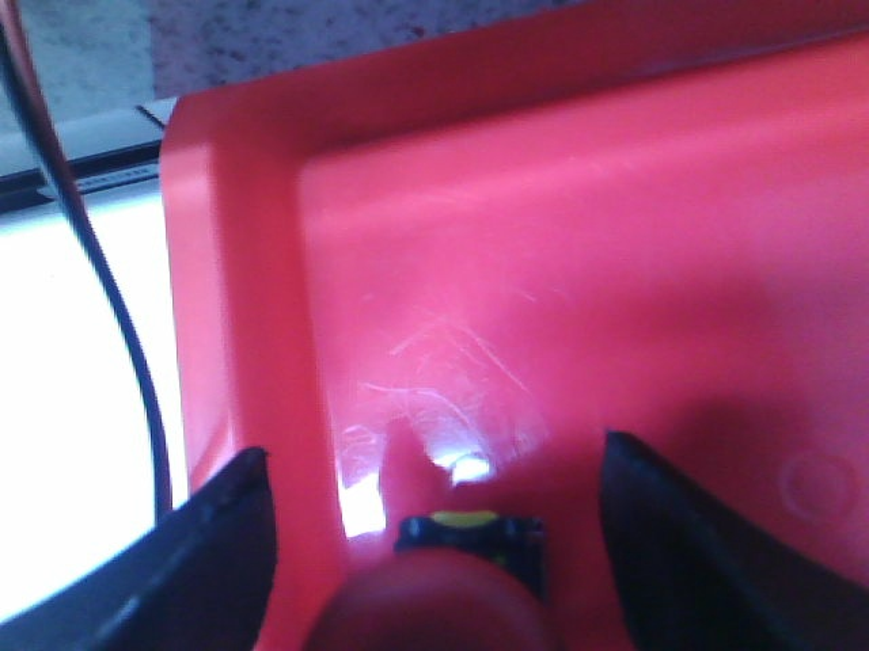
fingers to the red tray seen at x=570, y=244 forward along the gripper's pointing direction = 6.9 cm.
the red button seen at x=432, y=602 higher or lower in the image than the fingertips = Lower.
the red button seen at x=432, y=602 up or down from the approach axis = Down.
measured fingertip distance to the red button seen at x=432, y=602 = 3.1 cm.
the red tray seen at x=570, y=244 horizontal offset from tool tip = Right by 3.3 cm.
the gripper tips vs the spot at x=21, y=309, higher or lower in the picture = Lower.
